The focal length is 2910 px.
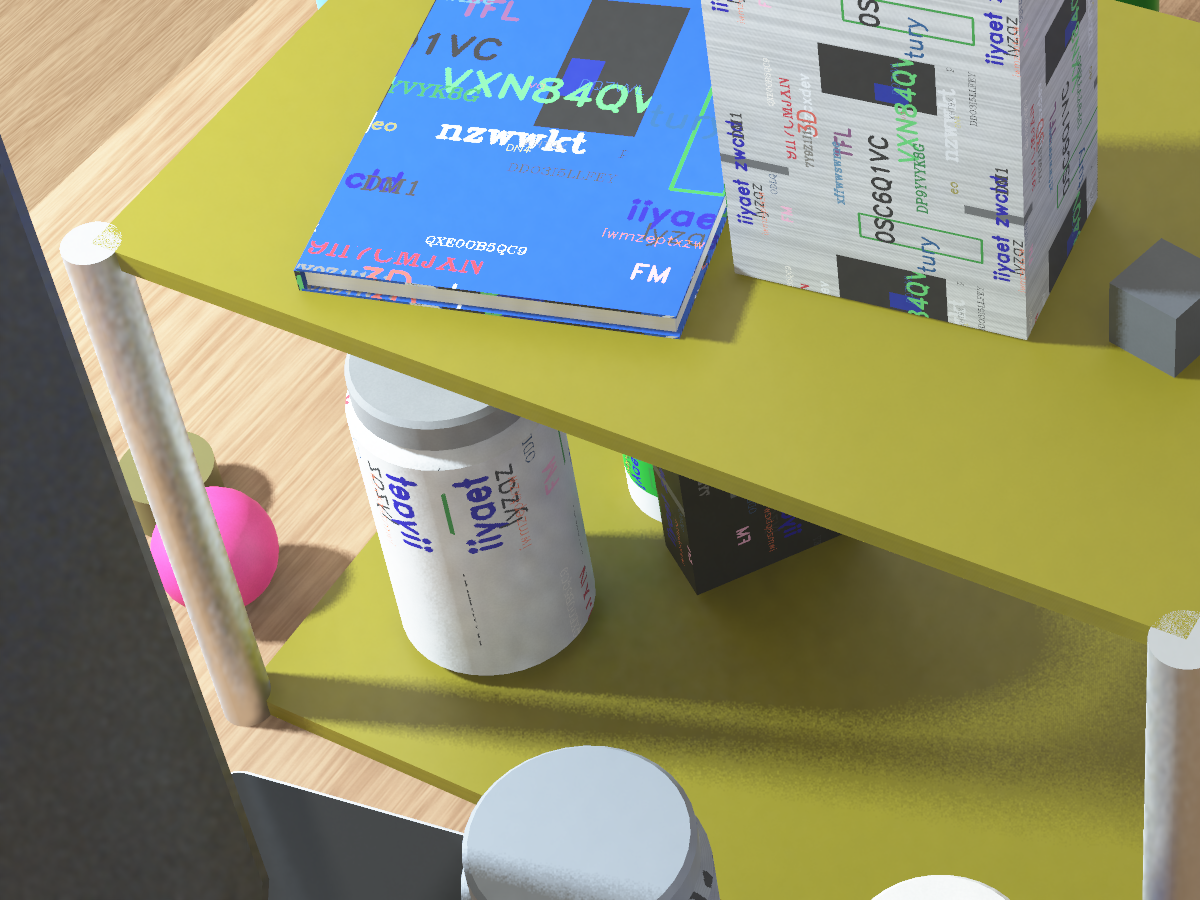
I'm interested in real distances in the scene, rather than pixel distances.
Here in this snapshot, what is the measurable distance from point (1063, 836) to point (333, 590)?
1.011 ft

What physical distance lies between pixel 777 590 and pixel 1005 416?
0.947 ft

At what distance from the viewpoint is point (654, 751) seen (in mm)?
1082

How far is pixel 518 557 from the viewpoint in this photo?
41.94 inches

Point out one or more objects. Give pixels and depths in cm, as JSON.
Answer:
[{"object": "jar", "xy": [471, 522], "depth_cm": 104.5}]

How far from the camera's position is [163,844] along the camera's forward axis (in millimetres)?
804

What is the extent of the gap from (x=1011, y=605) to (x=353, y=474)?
0.929 feet

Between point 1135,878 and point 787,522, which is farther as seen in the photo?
point 787,522

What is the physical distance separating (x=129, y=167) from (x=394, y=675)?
356 mm

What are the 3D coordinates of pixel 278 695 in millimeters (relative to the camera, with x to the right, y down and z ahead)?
(-124, 95, 1123)

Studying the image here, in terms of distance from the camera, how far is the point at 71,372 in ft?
2.49

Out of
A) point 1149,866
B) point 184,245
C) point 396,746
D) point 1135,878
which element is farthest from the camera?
point 396,746

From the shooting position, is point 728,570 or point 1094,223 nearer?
point 1094,223

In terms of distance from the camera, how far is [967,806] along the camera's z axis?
41.25 inches

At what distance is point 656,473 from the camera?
1.11m

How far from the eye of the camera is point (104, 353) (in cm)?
97.8

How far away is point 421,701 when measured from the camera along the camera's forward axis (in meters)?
1.11

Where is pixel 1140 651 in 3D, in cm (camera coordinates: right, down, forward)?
(20.2, 7.5, 108.6)
